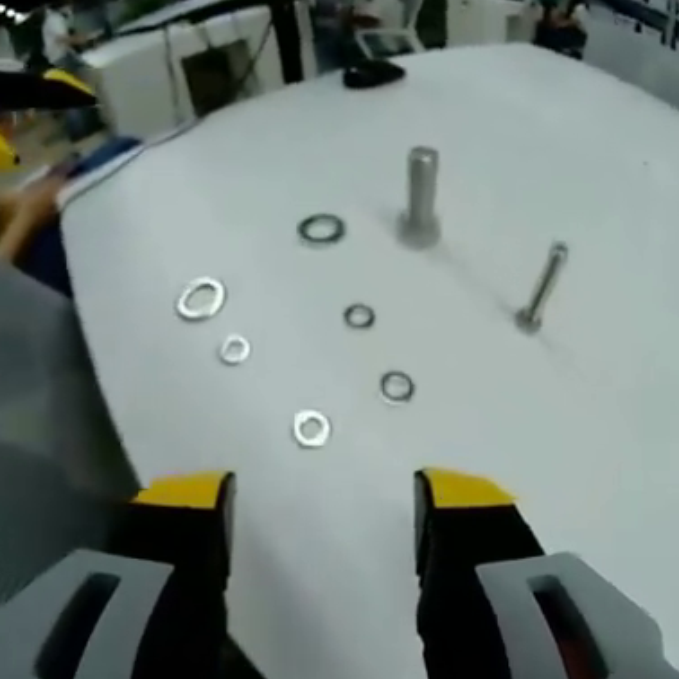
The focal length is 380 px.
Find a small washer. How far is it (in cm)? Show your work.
Position in the image: (318, 227)
Endpoints: (299, 229), (343, 229)
Span in pixels = 343 - 299 = 44 px
Real span ≈ 3.4 cm
Depth = focal length · real span / span in pixels = 380 · 3.4 / 44 = 29.4 cm
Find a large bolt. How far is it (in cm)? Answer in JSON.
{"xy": [417, 221], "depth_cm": 24.6}
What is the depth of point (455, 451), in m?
0.163
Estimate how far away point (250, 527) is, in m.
0.152
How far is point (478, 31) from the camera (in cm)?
240.8
